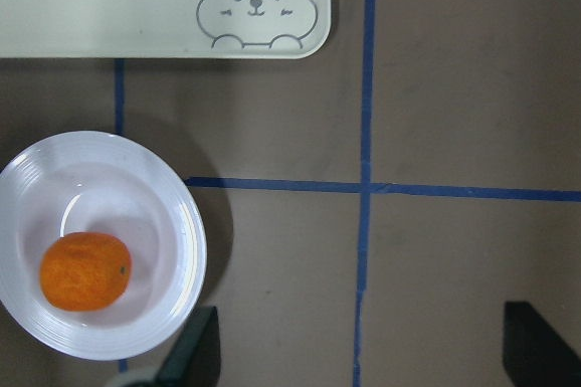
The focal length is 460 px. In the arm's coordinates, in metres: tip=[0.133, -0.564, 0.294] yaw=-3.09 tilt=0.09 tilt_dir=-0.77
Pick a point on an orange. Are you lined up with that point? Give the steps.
Orange: pixel (85, 266)
Spot straight below the gripper: (356, 197)
Gap right in the image ≈ -0.238 m
Gap up in the image ≈ -0.050 m
Image right, in the arm's axes = (cos(yaw), sin(yaw)) = (cos(-3.09), sin(-3.09)) = (-0.999, -0.052)
Image up, in the arm's axes = (-sin(yaw), cos(yaw)) = (0.052, -0.999)
Move = gap right × image right + gap up × image up = -0.238 × (-0.999, -0.052) + (-0.050) × (0.052, -0.999) = (0.235, 0.062) m
Target = tip + move = (0.133, -0.564) + (0.235, 0.062) = (0.368, -0.502) m
Length of the move = √(0.235² + 0.062²) = 0.243 m
Lined up (within 0.02 m)? 0.243 ≥ 0.02, so no
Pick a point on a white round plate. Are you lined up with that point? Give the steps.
White round plate: pixel (76, 181)
Spot straight below the gripper: (356, 197)
Gap right in the image ≈ -0.272 m
Gap up in the image ≈ 0.021 m
Image right, in the arm's axes = (cos(yaw), sin(yaw)) = (cos(-3.09), sin(-3.09)) = (-0.999, -0.052)
Image up, in the arm's axes = (-sin(yaw), cos(yaw)) = (0.052, -0.999)
Move = gap right × image right + gap up × image up = -0.272 × (-0.999, -0.052) + 0.021 × (0.052, -0.999) = (0.273, -0.007) m
Target = tip + move = (0.133, -0.564) + (0.273, -0.007) = (0.406, -0.571) m
Length of the move = √(0.273² + (-0.007)²) = 0.273 m
Lined up (within 0.02 m)? 0.273 ≥ 0.02, so no
